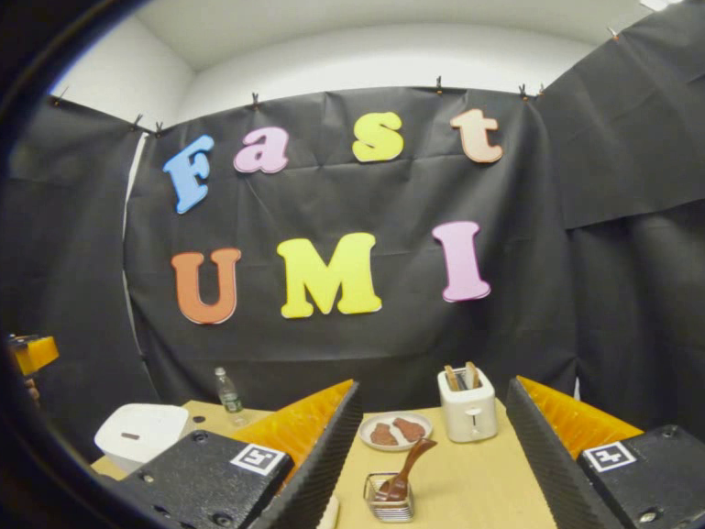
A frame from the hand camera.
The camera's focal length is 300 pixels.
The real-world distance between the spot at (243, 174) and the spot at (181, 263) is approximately 45.3 cm.
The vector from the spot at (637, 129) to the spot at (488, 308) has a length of 86.5 cm.
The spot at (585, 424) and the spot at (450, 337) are 91.2 cm apart.
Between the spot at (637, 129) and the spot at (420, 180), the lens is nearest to the spot at (637, 129).
